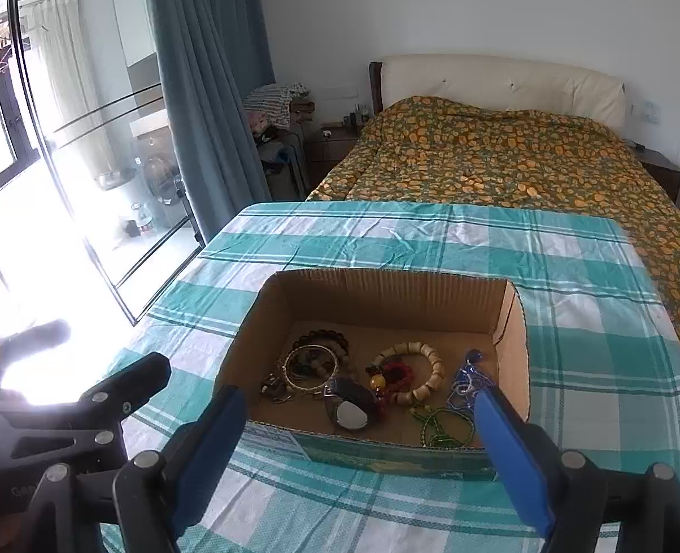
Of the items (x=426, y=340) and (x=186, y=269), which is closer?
(x=426, y=340)

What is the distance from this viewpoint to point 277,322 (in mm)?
448

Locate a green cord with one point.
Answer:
[444, 427]

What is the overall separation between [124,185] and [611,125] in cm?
372.9

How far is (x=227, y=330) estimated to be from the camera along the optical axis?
506 mm

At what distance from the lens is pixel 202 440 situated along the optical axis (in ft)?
0.289

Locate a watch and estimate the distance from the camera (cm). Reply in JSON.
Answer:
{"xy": [351, 407], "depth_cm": 34.2}

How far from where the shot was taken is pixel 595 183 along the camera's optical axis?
1292mm

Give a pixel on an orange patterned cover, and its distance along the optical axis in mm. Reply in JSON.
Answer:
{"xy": [523, 155], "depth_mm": 1591}

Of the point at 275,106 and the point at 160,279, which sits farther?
the point at 275,106

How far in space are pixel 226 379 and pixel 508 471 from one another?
0.311 meters

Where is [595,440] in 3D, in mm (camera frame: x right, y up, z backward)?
(272, -174, -266)

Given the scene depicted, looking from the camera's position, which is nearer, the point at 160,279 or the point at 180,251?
the point at 160,279

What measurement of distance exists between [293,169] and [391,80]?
3.072 feet

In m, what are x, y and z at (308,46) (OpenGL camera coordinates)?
(-0.259, 1.714, -2.175)

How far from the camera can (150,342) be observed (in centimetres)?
51.2

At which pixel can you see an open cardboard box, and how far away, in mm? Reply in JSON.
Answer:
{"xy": [388, 297], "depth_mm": 419}

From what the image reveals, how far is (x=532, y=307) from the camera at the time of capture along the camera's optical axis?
1.427ft

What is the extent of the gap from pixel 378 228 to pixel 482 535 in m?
0.542

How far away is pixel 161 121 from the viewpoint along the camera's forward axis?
219.0 centimetres

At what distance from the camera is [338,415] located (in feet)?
1.140

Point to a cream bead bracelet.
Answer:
(422, 367)

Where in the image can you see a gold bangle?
(310, 364)
